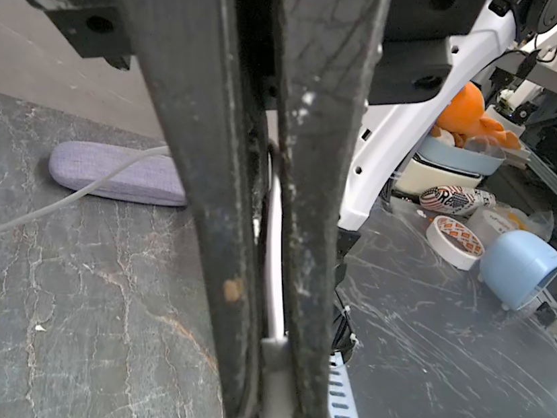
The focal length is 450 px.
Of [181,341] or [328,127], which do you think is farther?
[181,341]

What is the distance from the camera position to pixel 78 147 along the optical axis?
19.48 inches

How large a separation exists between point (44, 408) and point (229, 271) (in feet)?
1.042

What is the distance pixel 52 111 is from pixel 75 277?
262mm

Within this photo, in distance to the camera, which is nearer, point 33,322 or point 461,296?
point 33,322

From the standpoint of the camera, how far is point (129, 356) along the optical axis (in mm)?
380

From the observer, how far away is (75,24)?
0.286 feet

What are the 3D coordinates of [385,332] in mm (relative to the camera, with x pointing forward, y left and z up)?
(528, -124, -131)

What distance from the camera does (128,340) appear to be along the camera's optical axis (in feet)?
1.278

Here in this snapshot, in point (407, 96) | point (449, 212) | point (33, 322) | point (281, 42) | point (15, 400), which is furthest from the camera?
point (449, 212)

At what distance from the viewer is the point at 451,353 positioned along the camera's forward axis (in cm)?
54.6

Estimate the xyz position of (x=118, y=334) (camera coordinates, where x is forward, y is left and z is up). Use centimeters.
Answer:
(39.0, 13.5, -9.7)

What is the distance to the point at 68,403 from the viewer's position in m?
0.335

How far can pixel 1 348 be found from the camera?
0.343 m

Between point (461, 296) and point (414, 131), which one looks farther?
point (461, 296)

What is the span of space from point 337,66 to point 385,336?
49.5 centimetres

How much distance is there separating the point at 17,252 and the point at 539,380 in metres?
0.610

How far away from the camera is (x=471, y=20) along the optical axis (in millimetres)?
101

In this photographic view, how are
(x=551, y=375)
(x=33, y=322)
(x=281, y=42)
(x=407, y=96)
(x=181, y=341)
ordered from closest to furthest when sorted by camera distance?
(x=281, y=42) < (x=407, y=96) < (x=33, y=322) < (x=181, y=341) < (x=551, y=375)

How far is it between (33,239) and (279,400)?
40.5cm

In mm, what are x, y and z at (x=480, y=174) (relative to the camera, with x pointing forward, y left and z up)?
(825, -372, 62)

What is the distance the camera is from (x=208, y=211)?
0.239ft

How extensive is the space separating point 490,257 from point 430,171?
17.4 centimetres
